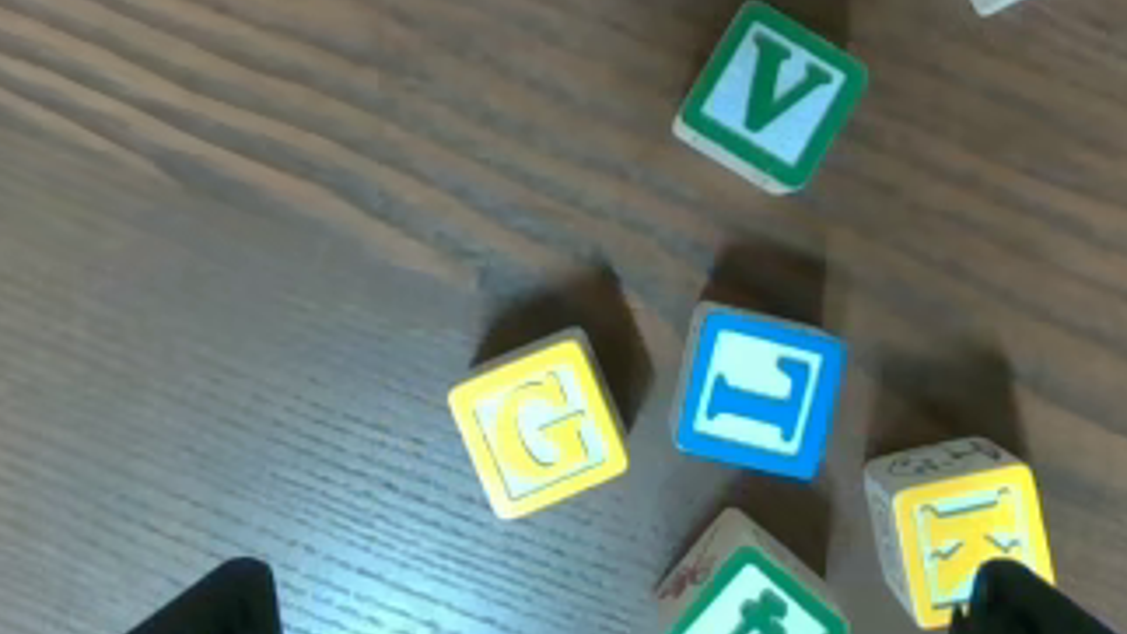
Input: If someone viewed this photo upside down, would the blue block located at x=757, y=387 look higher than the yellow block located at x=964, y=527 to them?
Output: no
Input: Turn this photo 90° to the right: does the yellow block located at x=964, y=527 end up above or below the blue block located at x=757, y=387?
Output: below
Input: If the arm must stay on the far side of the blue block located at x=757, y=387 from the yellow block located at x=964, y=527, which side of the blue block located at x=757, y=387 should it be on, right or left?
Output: left
